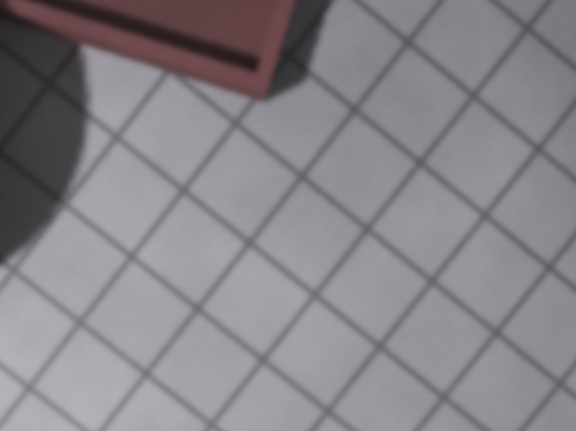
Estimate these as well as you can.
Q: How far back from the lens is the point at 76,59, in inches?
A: 8.2in
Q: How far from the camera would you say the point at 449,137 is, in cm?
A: 21.5cm
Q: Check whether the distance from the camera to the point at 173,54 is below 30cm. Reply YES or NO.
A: YES
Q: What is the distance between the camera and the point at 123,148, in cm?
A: 20.8cm
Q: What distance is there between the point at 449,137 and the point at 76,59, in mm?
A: 100mm
